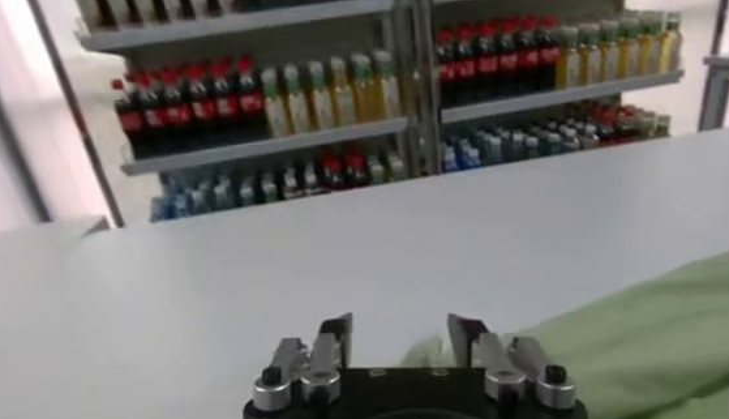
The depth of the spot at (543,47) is one hundred thirty-eight centimetres.
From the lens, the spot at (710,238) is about thirty-seven centimetres away.
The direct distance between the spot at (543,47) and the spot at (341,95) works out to sixty-seven centimetres.
